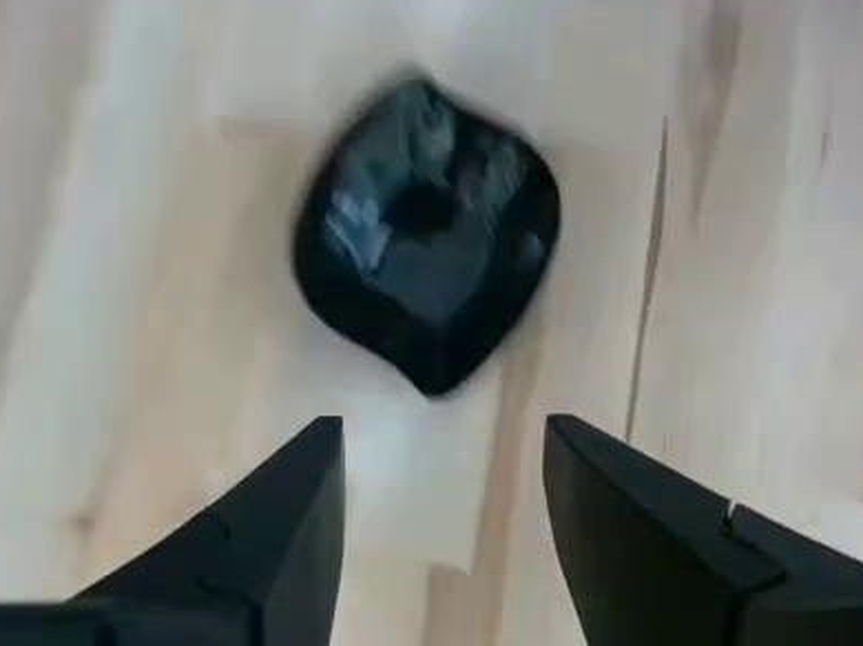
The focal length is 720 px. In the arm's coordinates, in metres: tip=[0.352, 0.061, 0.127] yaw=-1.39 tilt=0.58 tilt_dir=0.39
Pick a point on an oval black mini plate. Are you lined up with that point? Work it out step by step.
Oval black mini plate: pixel (428, 222)
Going straight down, the gripper lands at: (480, 469)
Offset right in the picture ~ -0.013 m
Offset up in the picture ~ 0.075 m
Picture right, in the arm's axes = (cos(yaw), sin(yaw)) = (cos(-1.39), sin(-1.39)) = (0.180, -0.984)
Picture up, in the arm's axes = (-sin(yaw), cos(yaw)) = (0.984, 0.180)
Move = offset right * picture right + offset up * picture up = -0.013 * (0.180, -0.984) + 0.075 * (0.984, 0.180) = (0.071, 0.026) m
New position = tip + move = (0.352, 0.061) + (0.071, 0.026) = (0.423, 0.087) m
Length of the move = sqrt(0.071**2 + 0.026**2) = 0.076 m
Lined up (within 0.02 m)? 0.076 >= 0.02, so no
